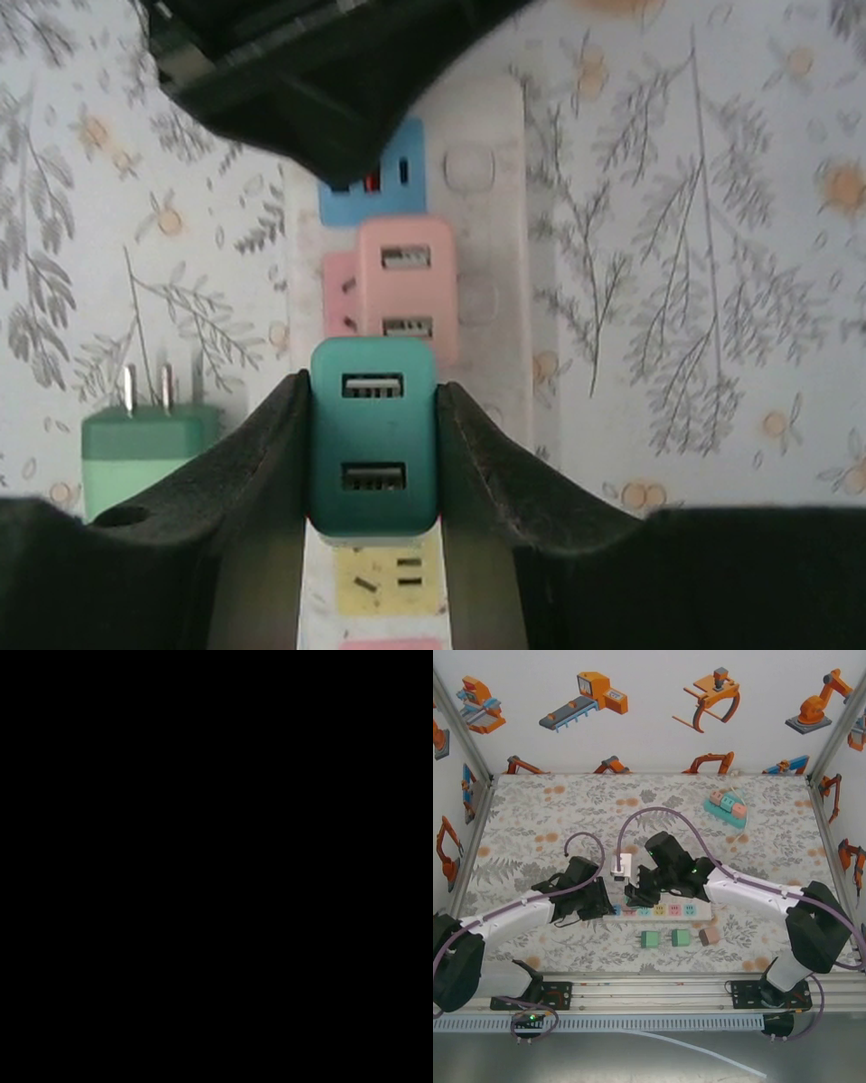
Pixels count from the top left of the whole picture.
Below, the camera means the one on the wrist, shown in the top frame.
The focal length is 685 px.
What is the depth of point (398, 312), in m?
0.18
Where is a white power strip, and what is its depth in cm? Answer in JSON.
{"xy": [493, 225], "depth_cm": 23.1}
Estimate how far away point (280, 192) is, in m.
0.25
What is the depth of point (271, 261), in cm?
24.8
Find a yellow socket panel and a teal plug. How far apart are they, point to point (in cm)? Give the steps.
Yellow socket panel: pixel (389, 579), depth: about 21.9 cm
Teal plug: pixel (372, 475), depth: about 13.1 cm
Gap in the image plane: about 5.5 cm
Depth gap = 21.9 - 13.1 = 8.8 cm
Distance = sqrt(gap in the image plane^2 + depth gap^2) = sqrt(5.5^2 + 8.8^2) = 10.4 cm
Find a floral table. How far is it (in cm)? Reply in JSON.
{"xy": [693, 240], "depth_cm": 24.9}
